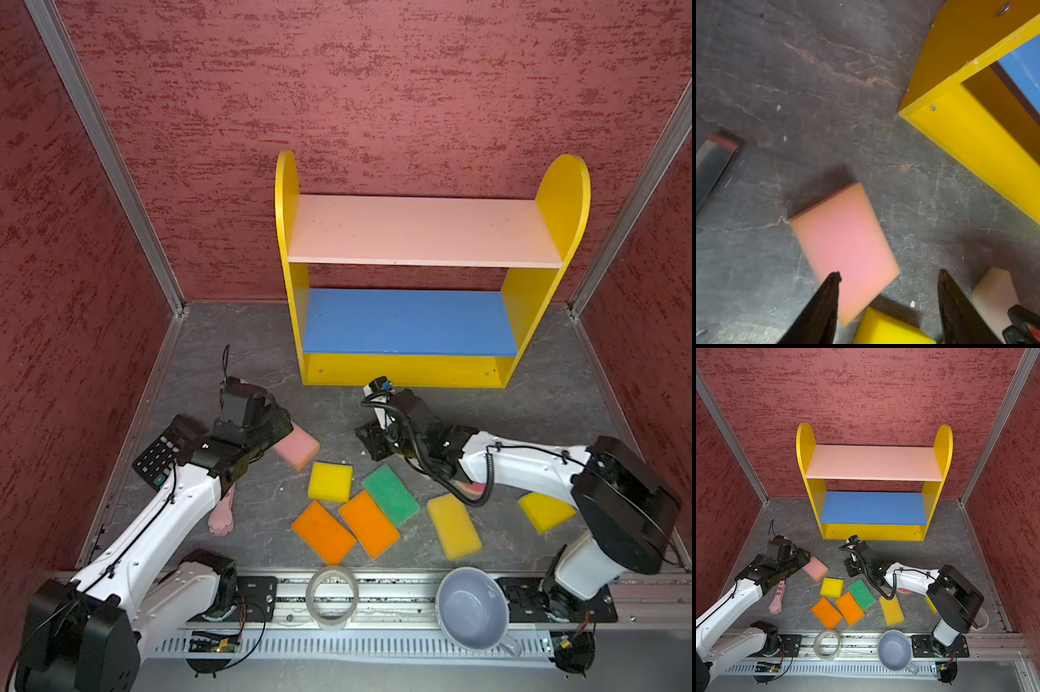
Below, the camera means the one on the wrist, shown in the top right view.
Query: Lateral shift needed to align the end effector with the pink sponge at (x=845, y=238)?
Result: left: 4.0 centimetres
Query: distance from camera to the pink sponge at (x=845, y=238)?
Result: ~18.3 centimetres
